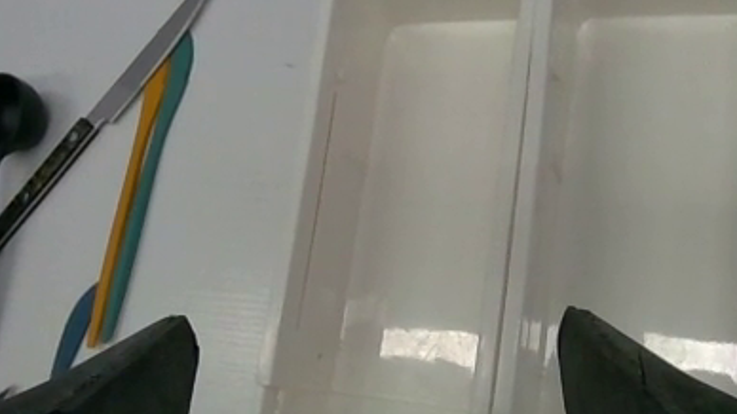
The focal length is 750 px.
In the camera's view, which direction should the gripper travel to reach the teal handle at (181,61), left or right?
Left
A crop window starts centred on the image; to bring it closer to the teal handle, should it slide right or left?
Left
